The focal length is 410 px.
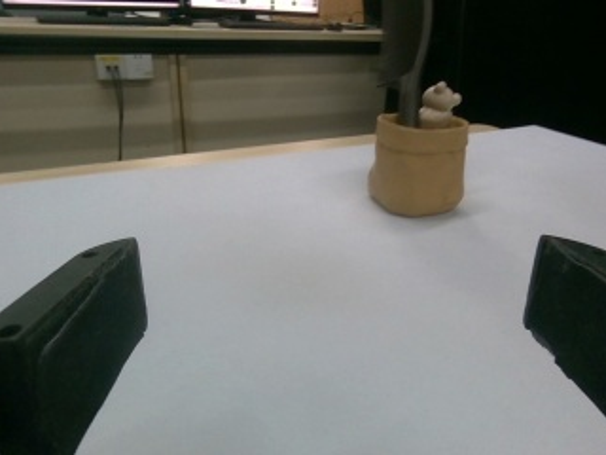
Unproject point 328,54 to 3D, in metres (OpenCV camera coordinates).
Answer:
(0.100, -0.690, 1.637)

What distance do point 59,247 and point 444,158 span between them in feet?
0.99

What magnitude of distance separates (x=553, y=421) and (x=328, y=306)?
0.12 meters

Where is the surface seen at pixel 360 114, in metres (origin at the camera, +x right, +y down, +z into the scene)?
(0.259, -0.509, 1.861)

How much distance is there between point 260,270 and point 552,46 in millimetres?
1138

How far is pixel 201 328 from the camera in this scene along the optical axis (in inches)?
8.91

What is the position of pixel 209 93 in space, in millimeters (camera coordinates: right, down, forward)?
(-346, -491, 1502)

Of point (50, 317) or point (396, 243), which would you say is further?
point (396, 243)

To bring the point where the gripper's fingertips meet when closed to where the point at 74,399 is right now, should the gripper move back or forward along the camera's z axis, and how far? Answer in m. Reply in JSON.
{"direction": "back", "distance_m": 0.049}

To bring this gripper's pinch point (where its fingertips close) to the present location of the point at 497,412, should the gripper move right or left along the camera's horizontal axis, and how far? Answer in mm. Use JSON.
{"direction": "right", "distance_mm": 83}

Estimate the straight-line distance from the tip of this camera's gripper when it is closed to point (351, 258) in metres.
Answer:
0.19

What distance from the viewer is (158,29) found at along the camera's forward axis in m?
1.27

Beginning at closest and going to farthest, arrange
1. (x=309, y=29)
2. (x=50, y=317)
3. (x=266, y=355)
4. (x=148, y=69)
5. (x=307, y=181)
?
(x=50, y=317) → (x=266, y=355) → (x=307, y=181) → (x=148, y=69) → (x=309, y=29)

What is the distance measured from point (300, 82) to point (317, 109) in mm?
142

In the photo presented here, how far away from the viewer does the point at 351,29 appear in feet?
6.04

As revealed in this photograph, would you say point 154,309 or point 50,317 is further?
point 154,309

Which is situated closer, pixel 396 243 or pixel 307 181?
pixel 396 243

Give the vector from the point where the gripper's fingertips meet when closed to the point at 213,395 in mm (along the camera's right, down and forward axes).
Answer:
(-49, 70, 76)

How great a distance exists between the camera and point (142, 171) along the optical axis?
0.42 metres

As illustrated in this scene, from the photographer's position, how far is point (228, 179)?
414 millimetres

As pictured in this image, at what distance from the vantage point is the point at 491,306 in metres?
0.26

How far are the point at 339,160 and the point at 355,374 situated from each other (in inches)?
12.36

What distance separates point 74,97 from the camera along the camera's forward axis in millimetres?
1272

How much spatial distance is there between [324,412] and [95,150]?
1.43 metres

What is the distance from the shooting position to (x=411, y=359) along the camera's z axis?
0.22 m

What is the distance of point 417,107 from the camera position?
362 millimetres

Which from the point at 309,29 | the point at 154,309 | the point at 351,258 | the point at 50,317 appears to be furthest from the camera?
the point at 309,29
